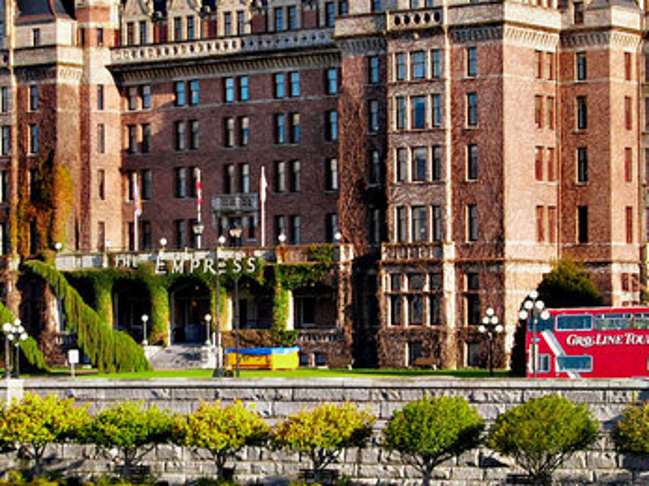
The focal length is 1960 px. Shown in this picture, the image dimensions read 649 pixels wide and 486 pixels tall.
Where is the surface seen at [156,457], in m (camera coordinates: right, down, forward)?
(-6.38, 8.12, 73.96)

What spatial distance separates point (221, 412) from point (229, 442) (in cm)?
133

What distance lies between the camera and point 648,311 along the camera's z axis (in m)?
70.6

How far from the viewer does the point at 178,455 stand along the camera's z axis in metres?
73.6

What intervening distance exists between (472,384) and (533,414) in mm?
5498

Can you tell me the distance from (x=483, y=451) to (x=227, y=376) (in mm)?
14121

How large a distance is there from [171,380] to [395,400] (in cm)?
1072

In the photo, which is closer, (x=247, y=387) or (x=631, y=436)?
(x=631, y=436)

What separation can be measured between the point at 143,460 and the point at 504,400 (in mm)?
15021

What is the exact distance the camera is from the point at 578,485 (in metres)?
65.3

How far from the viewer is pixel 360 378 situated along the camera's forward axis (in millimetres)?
72556

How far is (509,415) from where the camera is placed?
6362 centimetres

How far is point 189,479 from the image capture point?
72.9 metres

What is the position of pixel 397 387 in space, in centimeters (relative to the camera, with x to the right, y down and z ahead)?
(258, 514, 6917)

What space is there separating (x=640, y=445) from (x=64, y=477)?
79.3ft

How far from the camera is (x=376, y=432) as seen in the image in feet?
226

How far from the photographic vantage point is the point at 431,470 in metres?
66.9

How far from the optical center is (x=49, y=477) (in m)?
75.3

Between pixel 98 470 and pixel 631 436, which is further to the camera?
pixel 98 470

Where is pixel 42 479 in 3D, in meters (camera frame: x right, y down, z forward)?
(-10.41, 8.73, 71.97)
